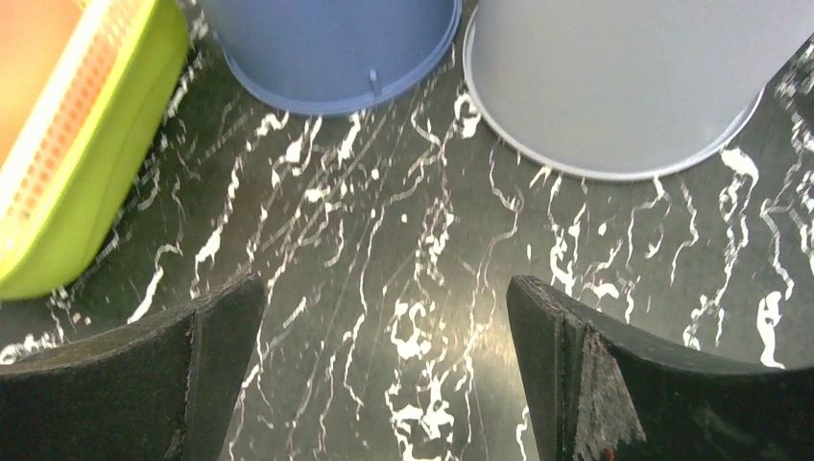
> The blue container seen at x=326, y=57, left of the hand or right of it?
From what I can see, left.
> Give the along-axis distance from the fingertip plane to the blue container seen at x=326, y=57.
23.7 cm forward.
